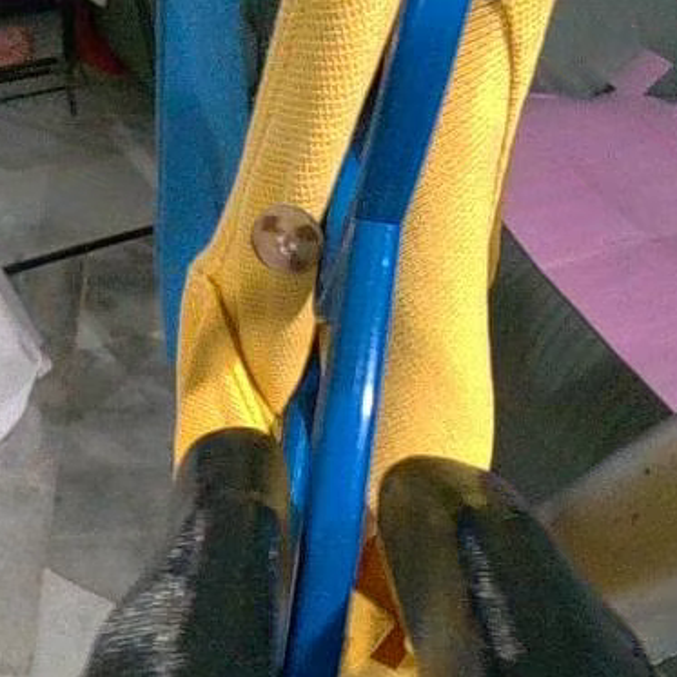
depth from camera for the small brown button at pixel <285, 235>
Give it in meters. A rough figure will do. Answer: Approx. 0.11m.
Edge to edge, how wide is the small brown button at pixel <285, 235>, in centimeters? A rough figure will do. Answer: Approx. 1cm.
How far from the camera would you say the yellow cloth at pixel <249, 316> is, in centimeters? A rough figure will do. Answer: Approx. 12cm.
